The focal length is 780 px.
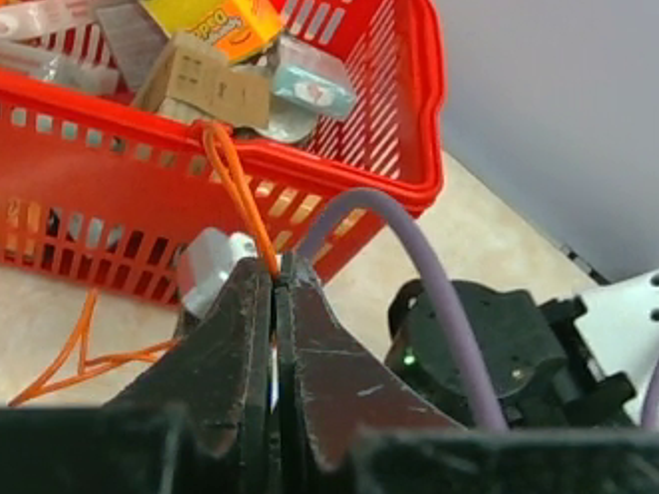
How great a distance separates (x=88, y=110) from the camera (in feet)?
1.387

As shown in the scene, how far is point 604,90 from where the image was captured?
0.821m

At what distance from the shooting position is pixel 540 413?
0.375 meters

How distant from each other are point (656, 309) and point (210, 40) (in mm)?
420

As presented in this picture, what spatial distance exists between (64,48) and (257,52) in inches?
7.02

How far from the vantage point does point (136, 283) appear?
0.602 m

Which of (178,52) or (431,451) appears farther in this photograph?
(178,52)

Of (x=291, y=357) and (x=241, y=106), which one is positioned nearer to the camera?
(x=291, y=357)

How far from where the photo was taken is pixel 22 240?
0.567 metres

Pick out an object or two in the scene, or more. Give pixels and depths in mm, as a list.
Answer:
- table (76, 357): 589 mm

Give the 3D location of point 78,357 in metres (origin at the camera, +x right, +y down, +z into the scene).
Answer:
(-0.192, 0.084, 0.589)

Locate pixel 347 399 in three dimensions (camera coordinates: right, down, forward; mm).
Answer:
(2, 16, 83)

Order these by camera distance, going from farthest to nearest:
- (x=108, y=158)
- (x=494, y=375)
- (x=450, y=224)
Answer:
(x=450, y=224) > (x=108, y=158) > (x=494, y=375)

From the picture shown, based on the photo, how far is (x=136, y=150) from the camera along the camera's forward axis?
462mm

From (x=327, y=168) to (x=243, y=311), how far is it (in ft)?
1.148

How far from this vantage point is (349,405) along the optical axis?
0.266ft

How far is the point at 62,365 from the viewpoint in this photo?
1.909 ft

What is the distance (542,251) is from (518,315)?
0.527m
